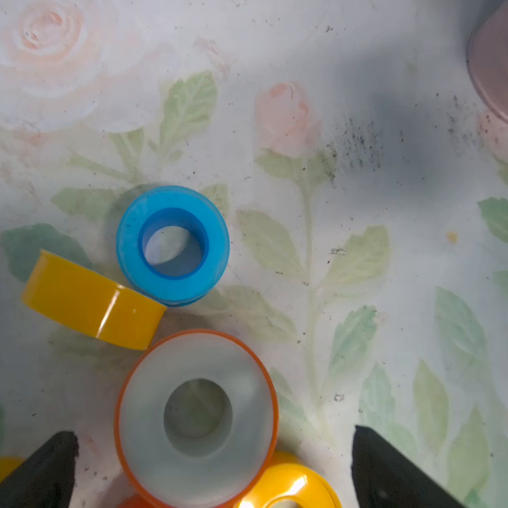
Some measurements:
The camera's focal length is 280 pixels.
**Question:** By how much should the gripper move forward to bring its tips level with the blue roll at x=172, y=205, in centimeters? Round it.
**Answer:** 8 centimeters.

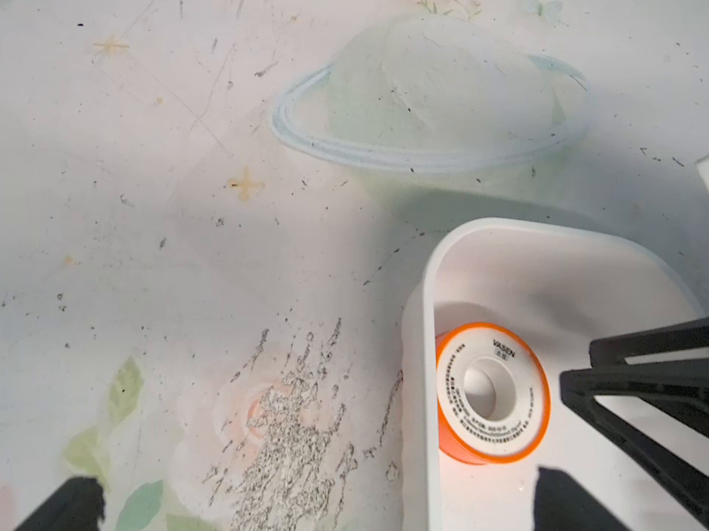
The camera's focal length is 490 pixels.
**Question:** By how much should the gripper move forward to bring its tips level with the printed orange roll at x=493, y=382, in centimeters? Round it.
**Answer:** 14 centimeters.

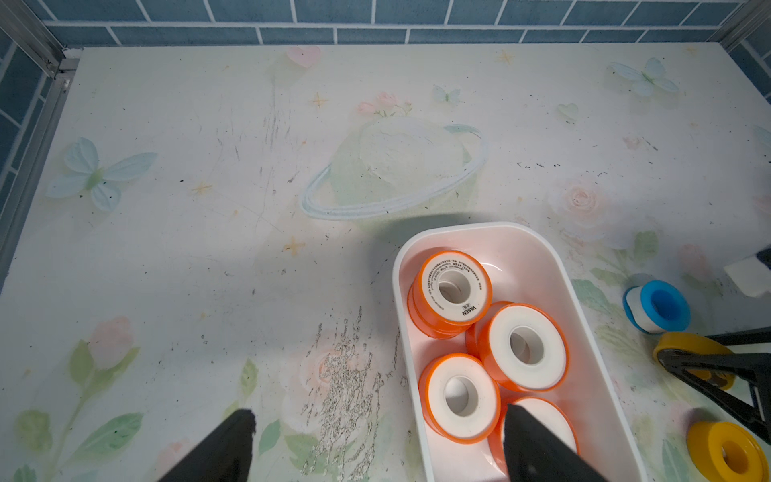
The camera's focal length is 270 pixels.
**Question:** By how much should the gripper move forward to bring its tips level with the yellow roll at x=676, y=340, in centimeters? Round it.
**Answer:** 15 centimeters.

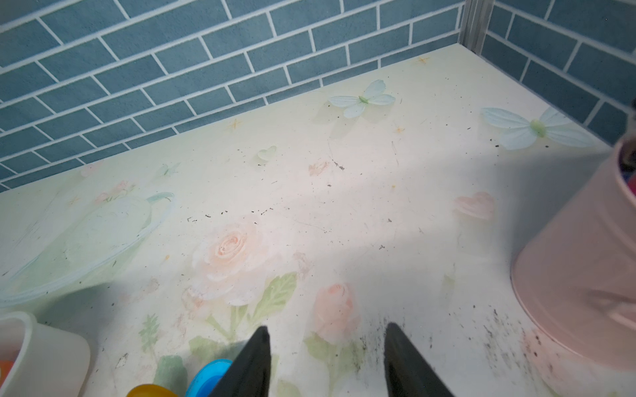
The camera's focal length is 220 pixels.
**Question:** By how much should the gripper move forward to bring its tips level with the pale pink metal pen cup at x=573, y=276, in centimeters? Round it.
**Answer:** 4 centimeters.

